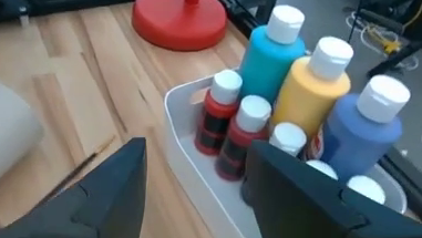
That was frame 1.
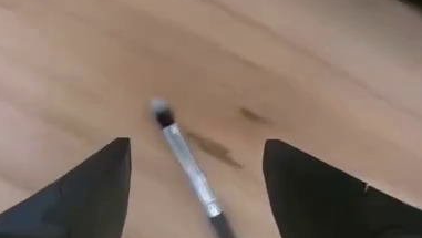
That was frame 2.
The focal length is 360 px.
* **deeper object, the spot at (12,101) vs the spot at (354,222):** The spot at (12,101)
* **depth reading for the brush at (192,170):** 5.6 inches
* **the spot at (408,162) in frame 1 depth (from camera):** 17.3 inches
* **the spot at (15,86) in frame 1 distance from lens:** 16.2 inches
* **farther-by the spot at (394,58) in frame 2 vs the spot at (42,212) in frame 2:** 3.4 inches
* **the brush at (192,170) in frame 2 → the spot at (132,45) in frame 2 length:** 2.1 inches
